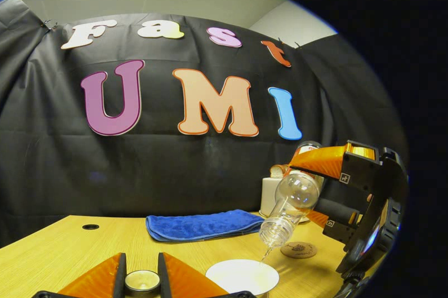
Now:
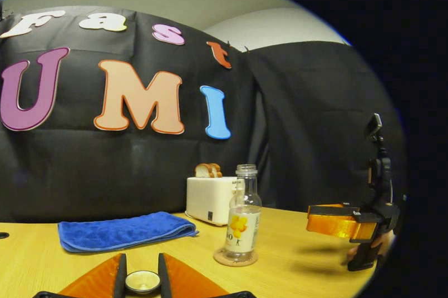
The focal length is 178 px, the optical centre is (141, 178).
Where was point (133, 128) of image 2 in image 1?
[213, 132]
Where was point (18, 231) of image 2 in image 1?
[107, 223]
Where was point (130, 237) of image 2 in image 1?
[211, 229]
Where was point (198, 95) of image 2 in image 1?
[268, 98]
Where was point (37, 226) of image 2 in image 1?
[125, 219]
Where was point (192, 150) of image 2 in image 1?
[267, 151]
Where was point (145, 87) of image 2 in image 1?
[218, 92]
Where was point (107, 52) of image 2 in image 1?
[176, 60]
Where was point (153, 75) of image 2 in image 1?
[224, 81]
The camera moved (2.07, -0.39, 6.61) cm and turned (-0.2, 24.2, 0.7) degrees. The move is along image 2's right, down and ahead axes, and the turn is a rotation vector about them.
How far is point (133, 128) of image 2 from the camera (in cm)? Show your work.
Same point in image 1: (213, 132)
Lens distortion: too large to triangulate
Depth ≈ 57.6 cm
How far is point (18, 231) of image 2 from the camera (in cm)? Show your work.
Same point in image 1: (107, 223)
Lens distortion: too large to triangulate
Depth ≈ 39.4 cm
